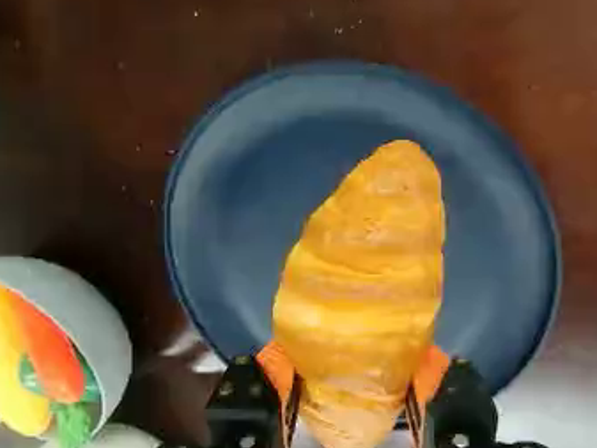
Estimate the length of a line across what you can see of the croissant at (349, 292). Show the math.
Actual size ≈ 5.5 cm
Opposite edges: (282, 274), (434, 316)
Apparent size = √((434 - 282)² + (316 - 274)²) = 158 px
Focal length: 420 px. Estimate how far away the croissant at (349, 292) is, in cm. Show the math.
Depth = focal length · actual size / apparent size = 420 · 5.5 / 158 = 14.6 cm
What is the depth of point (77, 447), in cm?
33.1
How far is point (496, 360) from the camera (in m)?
0.274
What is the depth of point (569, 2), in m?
0.190
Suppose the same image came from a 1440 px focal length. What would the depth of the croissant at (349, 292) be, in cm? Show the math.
Depth = focal length · actual size / apparent size = 1440 · 5.5 / 158 = 50.1 cm
